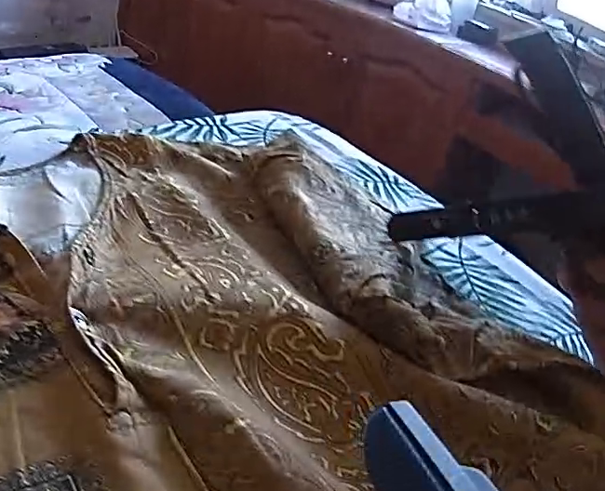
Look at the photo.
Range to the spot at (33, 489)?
168 mm
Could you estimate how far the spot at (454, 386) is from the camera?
253 mm
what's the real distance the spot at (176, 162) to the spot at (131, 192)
51 mm
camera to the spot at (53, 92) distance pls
1095 mm
